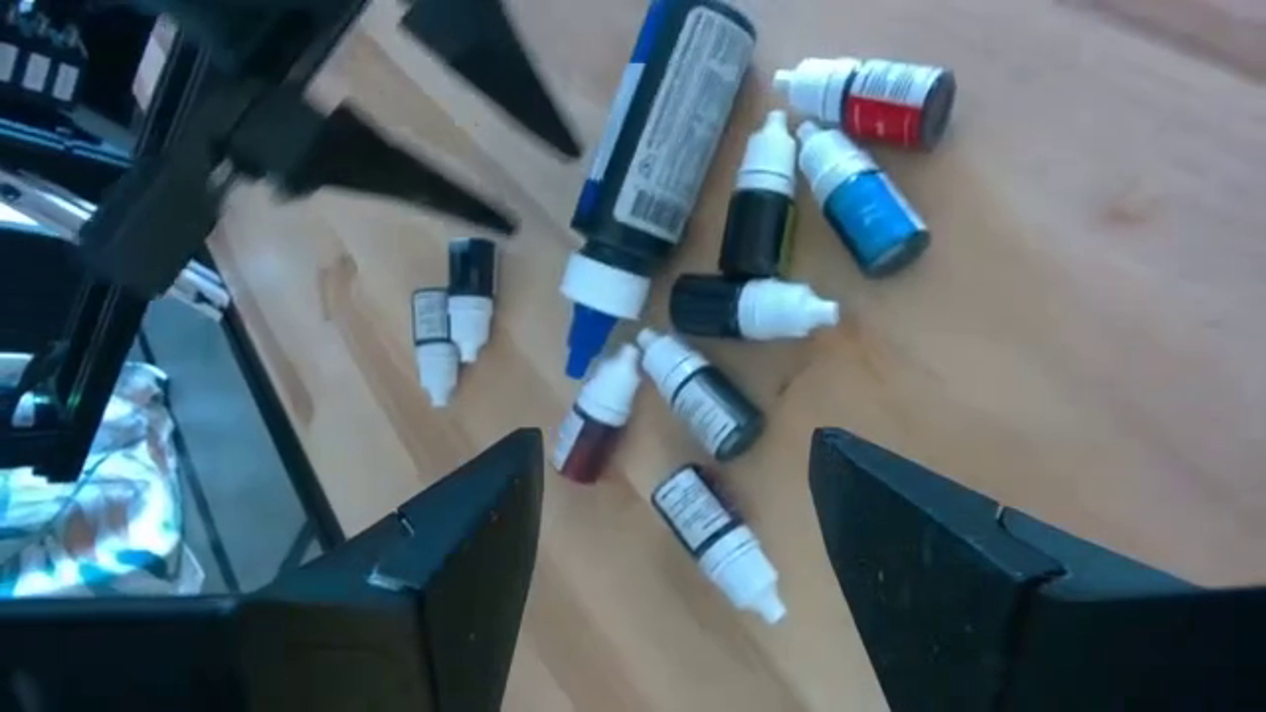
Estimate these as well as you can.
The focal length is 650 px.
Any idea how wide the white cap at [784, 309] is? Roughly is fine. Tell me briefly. 15mm wide.
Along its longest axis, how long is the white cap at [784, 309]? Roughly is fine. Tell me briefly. 27mm.
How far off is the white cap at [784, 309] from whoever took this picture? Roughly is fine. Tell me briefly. Somewhere near 176mm.
